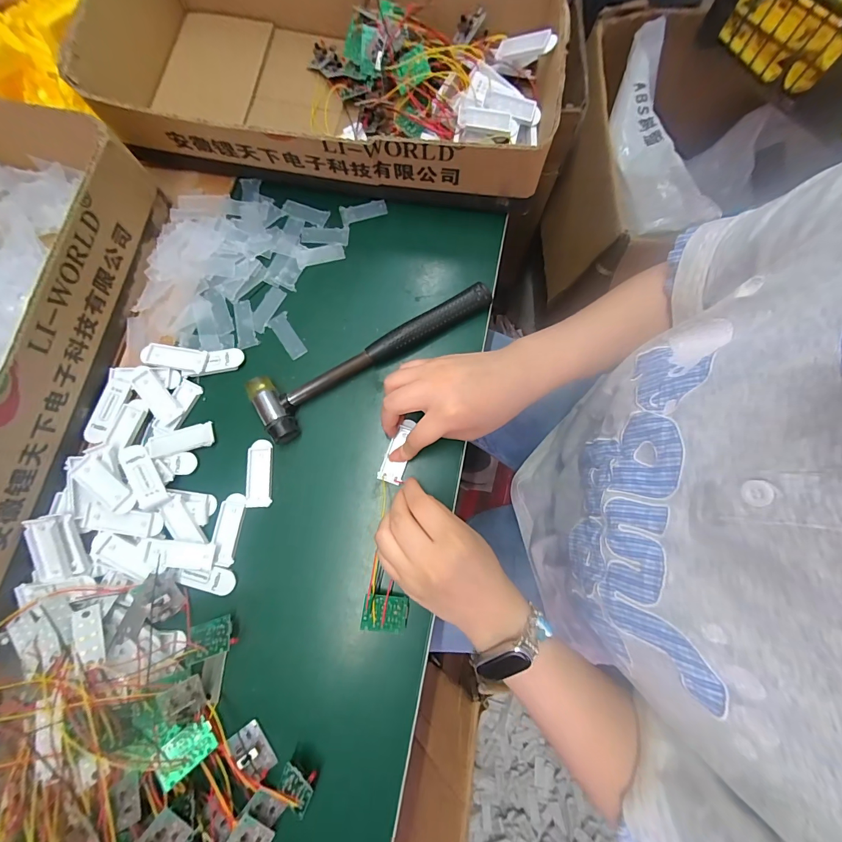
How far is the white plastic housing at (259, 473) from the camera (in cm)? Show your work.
Opposite edges: (260, 439), (258, 508)
Physical span ≈ 6.0 cm
Span in pixels = sqrt((260 - 258)^2 + (508 - 439)^2) = 69 px
Focal length ≈ 360 px
Distance from the camera = focal length * physical span / span in pixels = 360 * 6.0 / 69 = 31.3 cm
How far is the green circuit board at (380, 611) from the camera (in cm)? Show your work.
Opposite edges: (362, 612), (408, 612)
Physical span ≈ 3.6 cm
Span in pixels = 408 - 362 = 46 px
Distance from the camera = focal length * physical span / span in pixels = 360 * 3.6 / 46 = 28.2 cm
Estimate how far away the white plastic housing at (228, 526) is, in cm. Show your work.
Opposite edges: (235, 493), (219, 566)
Physical span ≈ 6.3 cm
Span in pixels = sqrt((235 - 219)^2 + (566 - 493)^2) = 75 px
Distance from the camera = focal length * physical span / span in pixels = 360 * 6.3 / 75 = 30.2 cm
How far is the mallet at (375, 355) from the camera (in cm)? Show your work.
Opposite edges: (254, 408), (490, 306)
Physical span ≈ 23.6 cm
Span in pixels = sqrt((490 - 254)^2 + (408 - 306)^2) = 257 px
Distance from the camera = focal length * physical span / span in pixels = 360 * 23.6 / 257 = 33.1 cm
